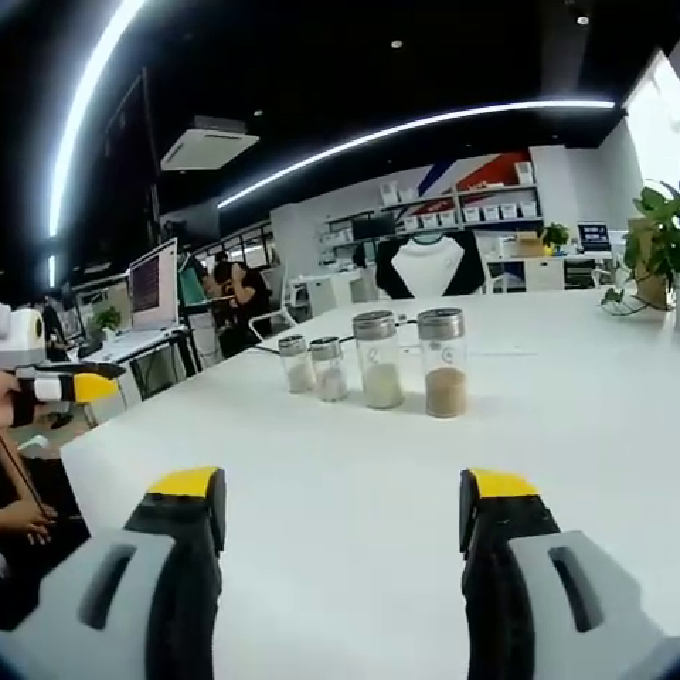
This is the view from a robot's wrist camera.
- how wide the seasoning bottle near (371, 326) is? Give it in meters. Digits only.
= 0.05
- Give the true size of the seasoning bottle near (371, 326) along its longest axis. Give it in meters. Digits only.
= 0.13
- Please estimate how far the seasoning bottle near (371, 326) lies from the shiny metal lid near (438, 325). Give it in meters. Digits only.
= 0.08
